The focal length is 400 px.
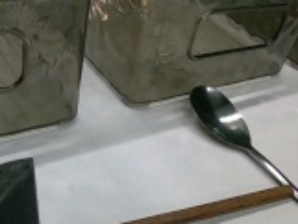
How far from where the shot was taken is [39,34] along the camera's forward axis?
0.188 metres

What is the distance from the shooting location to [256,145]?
251mm

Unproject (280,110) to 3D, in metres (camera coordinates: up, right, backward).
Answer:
(0.001, 0.095, -0.291)

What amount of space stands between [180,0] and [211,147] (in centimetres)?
8.5

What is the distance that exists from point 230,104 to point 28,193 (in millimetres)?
190

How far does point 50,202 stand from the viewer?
0.604ft

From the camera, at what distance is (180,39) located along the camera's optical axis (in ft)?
0.785

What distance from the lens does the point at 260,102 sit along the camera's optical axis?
294 millimetres

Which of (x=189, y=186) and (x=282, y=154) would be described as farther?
(x=282, y=154)

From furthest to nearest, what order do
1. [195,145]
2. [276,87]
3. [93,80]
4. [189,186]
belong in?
[276,87]
[93,80]
[195,145]
[189,186]

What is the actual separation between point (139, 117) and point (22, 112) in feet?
0.240

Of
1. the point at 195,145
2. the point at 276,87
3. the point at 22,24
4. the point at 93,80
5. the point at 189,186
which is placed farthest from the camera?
the point at 276,87

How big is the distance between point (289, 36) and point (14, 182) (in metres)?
0.269

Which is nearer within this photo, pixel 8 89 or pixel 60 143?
pixel 8 89

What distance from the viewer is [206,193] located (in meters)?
0.209

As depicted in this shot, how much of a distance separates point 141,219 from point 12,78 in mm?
91

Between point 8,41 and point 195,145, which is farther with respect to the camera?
point 195,145

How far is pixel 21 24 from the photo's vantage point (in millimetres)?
180

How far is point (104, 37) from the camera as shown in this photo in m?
0.263

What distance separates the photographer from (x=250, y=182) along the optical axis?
0.223 meters

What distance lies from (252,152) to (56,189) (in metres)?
0.118

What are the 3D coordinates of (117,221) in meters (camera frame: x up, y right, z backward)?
(-0.051, -0.015, -0.183)

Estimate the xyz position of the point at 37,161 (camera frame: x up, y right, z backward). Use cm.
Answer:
(-2.6, -5.6, -20.4)
